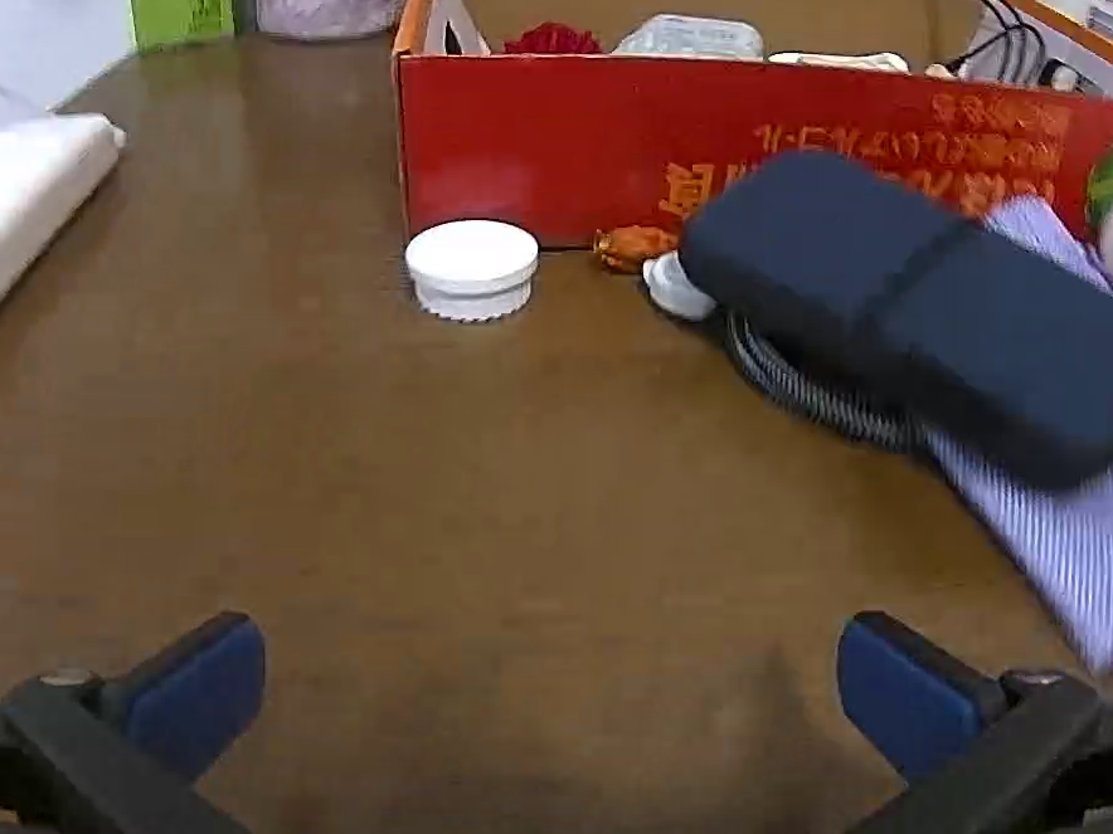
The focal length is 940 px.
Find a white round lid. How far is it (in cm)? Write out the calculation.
Pixel: (467, 254)
Edge pixels: (406, 258), (536, 258)
Size in the image = 536 − 406 = 130 px
Physical size ≈ 4.0 cm
Depth = focal length × physical size ÷ size in the image = 940 × 4.0 ÷ 130 = 28.9 cm
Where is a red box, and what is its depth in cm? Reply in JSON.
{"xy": [572, 147], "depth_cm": 29.5}
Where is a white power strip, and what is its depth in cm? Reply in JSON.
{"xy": [11, 193], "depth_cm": 31.1}
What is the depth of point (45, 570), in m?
0.20
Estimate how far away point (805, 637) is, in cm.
18.9
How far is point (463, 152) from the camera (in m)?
0.29
